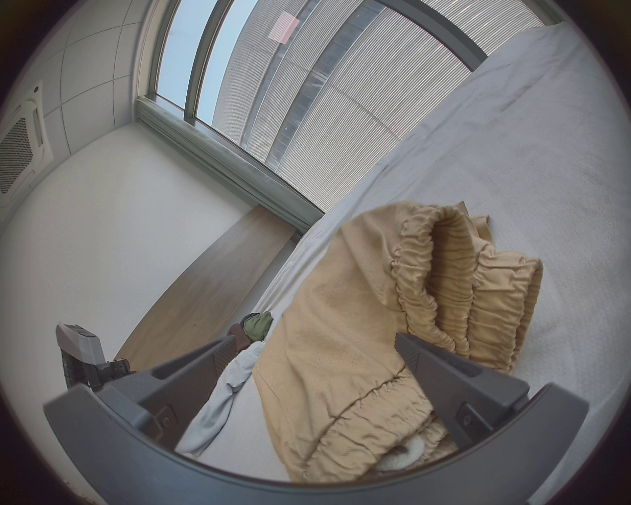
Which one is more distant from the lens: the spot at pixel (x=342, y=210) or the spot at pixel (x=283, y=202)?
The spot at pixel (x=283, y=202).
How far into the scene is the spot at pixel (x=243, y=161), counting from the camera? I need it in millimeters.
About 1135 mm.
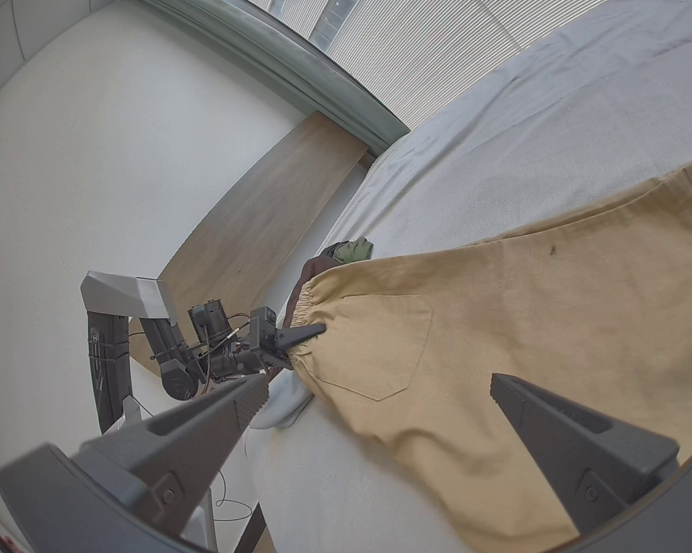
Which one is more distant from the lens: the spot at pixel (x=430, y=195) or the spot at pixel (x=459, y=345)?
The spot at pixel (x=430, y=195).
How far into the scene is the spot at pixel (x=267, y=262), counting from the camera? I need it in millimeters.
About 1004 mm.
